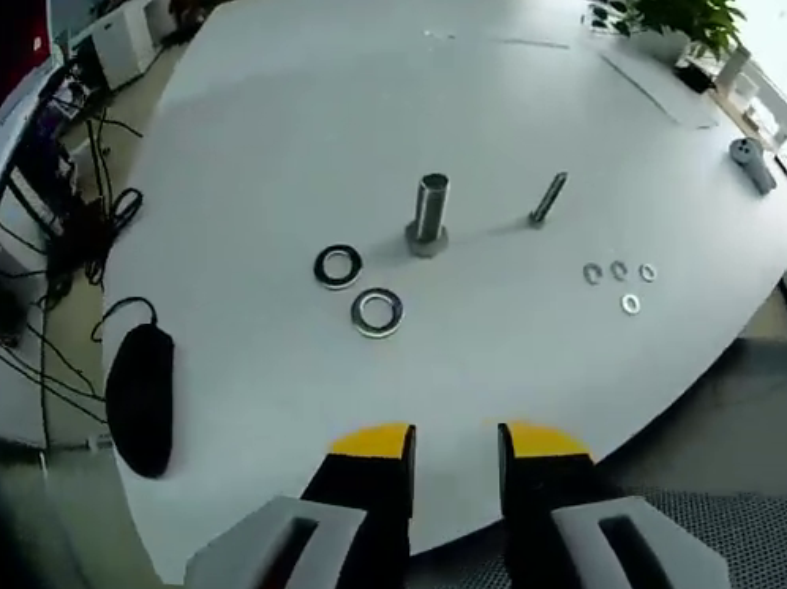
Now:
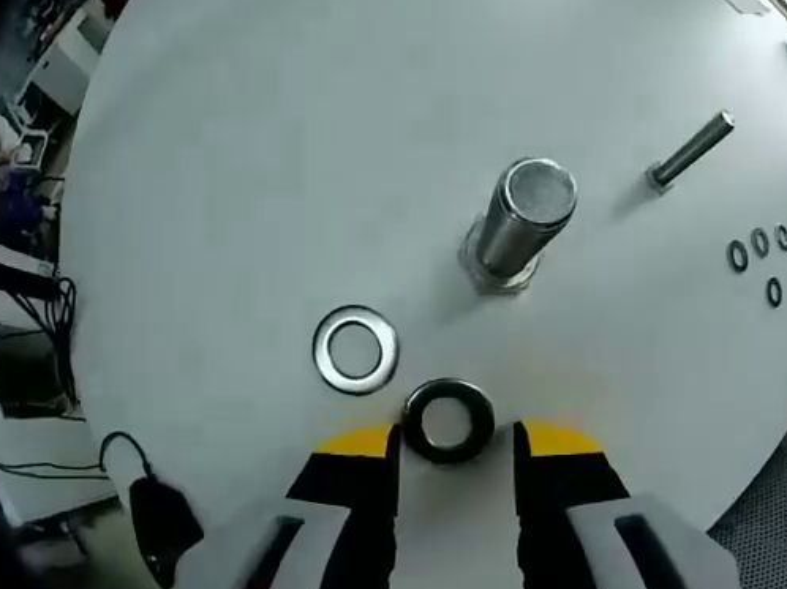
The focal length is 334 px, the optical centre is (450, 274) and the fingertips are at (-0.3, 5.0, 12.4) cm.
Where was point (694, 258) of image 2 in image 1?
[554, 267]
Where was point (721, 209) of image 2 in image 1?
[586, 244]
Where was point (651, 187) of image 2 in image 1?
[530, 222]
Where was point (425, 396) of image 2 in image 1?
[368, 291]
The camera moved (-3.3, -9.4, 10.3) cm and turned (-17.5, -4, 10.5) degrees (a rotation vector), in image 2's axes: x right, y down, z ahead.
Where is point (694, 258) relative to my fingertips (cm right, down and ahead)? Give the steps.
In image 1: (554, 267)
Lens distortion: significant, but it mostly cancels in the depth
Without the rotation = (554, 267) rotated by (17.5, 4, -10.5) degrees = (575, 136)
Parallax in y = 136 - 258 = -122 px
Pixels from centre = 136 - 274 = -138 px
Depth = (focal length · move down - pixels from centre · move ahead) / parallax = (334 · (-9.4) - (-138) · 10.3) / (-122) = (-3139.6 - (-1421.4)) / (-122) = -1718.2 / (-122) = 14.1 cm
Right of the camera ≈ 12.8 cm
Down from the camera ≈ -0.9 cm
Offset = (right, down, depth) - fingertips = (12.8, -0.9, 14.1) - (-0.3, 5.0, 12.4) = (13.1, -5.9, 1.7) cm
Between the fingers? no
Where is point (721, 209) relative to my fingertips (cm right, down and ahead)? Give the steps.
In image 1: (586, 244)
Lens distortion: too large to triangulate
Estimated depth ≈ 14.6 cm
Right of the camera ≈ 16.0 cm
Down from the camera ≈ -3.9 cm
Offset = (right, down, depth) - fingertips = (16.0, -3.9, 14.6) - (-0.3, 5.0, 12.4) = (16.3, -8.9, 2.2) cm
Between the fingers? no
